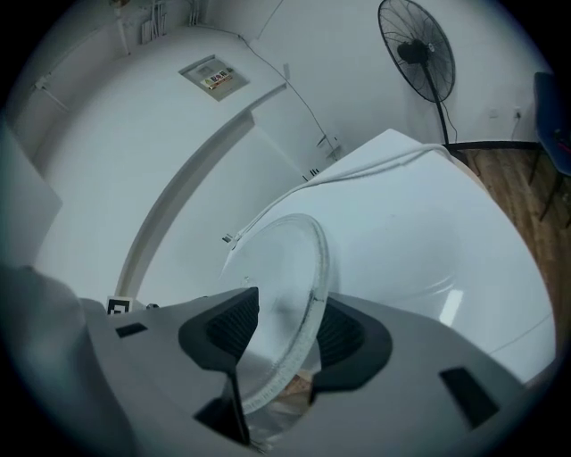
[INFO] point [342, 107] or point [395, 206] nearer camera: Point [395, 206]
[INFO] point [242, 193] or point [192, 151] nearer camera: Point [192, 151]
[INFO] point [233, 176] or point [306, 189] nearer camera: Point [306, 189]
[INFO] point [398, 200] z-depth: 10.0 centimetres
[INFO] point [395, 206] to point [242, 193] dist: 121.0 centimetres
